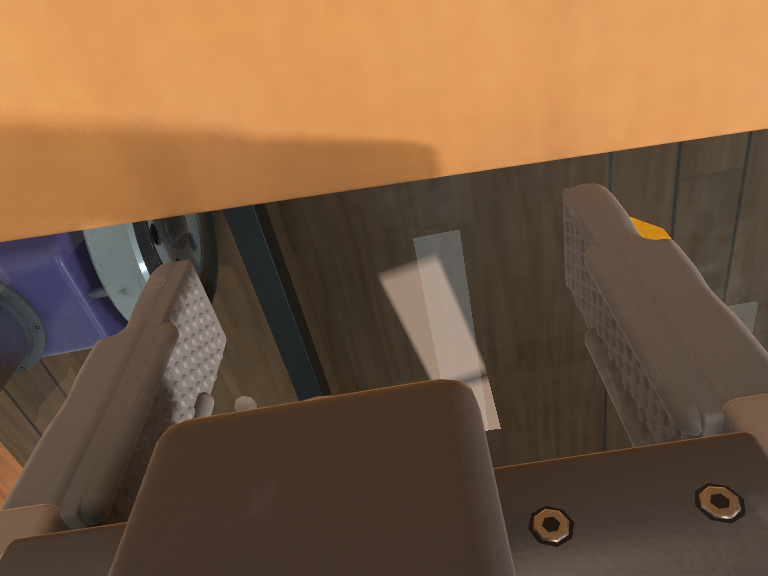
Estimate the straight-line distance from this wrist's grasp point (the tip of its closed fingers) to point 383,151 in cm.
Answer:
3.2

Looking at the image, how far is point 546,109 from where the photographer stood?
15.6 cm

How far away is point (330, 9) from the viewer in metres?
0.140

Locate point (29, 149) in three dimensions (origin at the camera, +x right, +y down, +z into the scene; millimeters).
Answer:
(-94, -37, 158)

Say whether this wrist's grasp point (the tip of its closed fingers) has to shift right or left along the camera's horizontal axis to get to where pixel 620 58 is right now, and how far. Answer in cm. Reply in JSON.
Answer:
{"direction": "right", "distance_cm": 5.9}

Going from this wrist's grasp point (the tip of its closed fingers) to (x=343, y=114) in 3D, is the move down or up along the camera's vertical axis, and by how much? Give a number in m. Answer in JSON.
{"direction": "up", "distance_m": 0.040}

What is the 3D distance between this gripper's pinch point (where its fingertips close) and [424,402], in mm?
106

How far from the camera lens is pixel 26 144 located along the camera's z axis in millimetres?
157

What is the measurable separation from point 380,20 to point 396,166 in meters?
0.037

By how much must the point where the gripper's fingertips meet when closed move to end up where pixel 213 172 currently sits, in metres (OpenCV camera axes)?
(-0.046, -0.026, 0.005)

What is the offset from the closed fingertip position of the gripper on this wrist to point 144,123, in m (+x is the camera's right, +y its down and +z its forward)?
(-0.061, -0.038, -0.004)

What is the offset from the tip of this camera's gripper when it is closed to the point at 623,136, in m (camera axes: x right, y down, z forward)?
(0.065, -0.036, 0.002)

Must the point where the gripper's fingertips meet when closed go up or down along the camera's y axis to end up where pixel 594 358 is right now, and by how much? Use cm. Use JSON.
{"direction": "down", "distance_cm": 2.0}

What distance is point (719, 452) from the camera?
0.224ft

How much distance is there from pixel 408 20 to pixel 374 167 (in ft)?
0.125

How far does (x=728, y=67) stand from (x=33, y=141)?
180 millimetres

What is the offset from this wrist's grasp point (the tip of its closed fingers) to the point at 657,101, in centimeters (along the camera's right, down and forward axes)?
(7.2, -4.3, -0.3)

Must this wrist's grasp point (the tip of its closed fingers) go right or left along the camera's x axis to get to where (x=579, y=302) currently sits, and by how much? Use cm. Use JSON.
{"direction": "right", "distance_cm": 4.9}

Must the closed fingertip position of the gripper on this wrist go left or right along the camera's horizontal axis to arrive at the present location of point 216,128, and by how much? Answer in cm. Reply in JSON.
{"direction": "left", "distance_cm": 4.3}

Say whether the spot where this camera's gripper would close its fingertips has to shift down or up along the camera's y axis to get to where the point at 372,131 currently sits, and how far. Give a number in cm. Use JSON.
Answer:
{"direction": "up", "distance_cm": 3.6}
